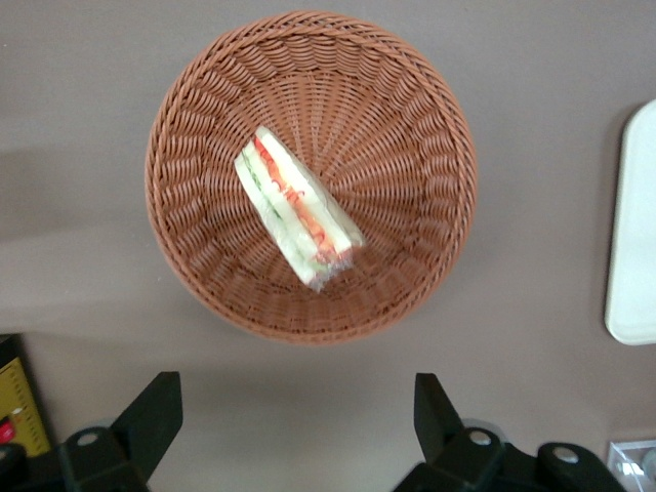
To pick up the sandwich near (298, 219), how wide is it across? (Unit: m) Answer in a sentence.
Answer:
To grasp the sandwich near (298, 219), the gripper must open about 0.05 m.
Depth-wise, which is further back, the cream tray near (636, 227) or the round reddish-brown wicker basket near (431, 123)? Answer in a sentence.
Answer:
Seen from the camera, of the cream tray near (636, 227) and the round reddish-brown wicker basket near (431, 123) the further one is the cream tray.
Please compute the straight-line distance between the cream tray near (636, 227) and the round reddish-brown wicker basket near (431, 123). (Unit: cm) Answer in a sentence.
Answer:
Going straight from the cream tray near (636, 227) to the round reddish-brown wicker basket near (431, 123) covers 26 cm.
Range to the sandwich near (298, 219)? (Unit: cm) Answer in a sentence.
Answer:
The sandwich near (298, 219) lies at roughly 31 cm from the camera.
